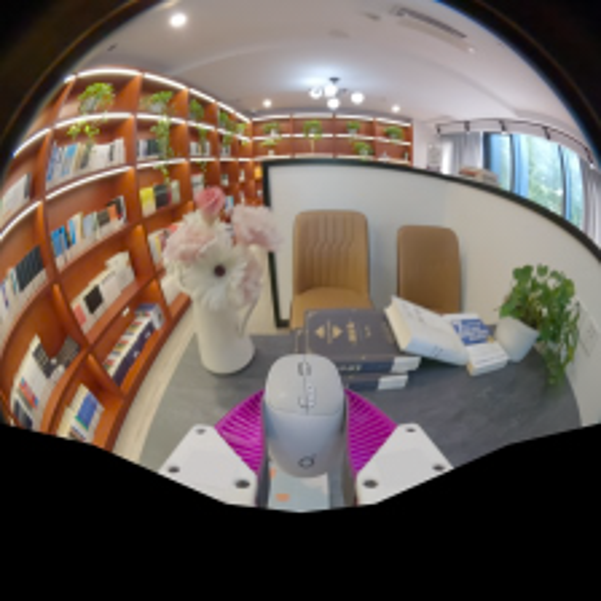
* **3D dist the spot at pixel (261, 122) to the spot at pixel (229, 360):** 4.7 m
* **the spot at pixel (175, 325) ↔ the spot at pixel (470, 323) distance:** 2.0 m
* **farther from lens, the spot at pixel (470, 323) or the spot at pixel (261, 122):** The spot at pixel (261, 122)
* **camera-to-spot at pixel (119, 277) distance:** 1.3 m
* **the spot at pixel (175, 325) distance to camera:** 1.8 m
